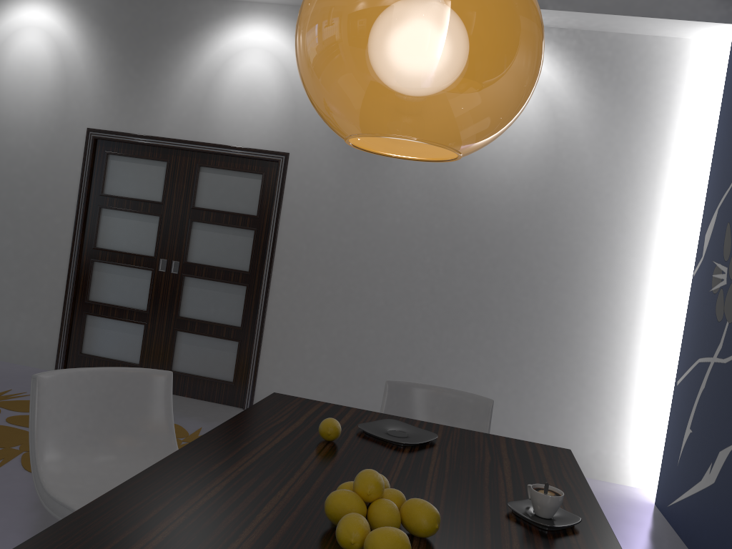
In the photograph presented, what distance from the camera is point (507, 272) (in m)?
4.68

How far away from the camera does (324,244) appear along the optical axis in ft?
16.1

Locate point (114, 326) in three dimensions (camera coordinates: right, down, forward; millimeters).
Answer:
(-2091, 431, 5275)

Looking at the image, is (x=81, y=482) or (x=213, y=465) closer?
(x=213, y=465)

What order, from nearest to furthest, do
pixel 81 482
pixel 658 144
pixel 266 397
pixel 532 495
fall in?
1. pixel 532 495
2. pixel 81 482
3. pixel 266 397
4. pixel 658 144

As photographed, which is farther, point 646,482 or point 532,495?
point 646,482

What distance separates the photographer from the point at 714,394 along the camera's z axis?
352 centimetres

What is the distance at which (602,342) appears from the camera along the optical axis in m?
4.57

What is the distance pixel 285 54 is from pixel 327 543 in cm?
437

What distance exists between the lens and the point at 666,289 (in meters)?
4.49

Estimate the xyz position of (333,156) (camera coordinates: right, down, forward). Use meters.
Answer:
(-0.25, -0.92, 4.90)

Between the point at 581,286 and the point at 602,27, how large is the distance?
6.04 feet

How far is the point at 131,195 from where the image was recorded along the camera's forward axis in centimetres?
524

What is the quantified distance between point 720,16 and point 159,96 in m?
4.13

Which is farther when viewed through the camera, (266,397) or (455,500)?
(266,397)

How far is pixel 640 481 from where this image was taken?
4.53m

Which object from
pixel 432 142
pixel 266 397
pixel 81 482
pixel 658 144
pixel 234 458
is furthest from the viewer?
pixel 658 144

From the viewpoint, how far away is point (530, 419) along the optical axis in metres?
4.66

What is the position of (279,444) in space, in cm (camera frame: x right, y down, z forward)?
(-25, 49, 184)

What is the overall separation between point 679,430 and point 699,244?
3.95ft

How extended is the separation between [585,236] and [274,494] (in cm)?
368

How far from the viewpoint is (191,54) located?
201 inches

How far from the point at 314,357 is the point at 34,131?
306 centimetres
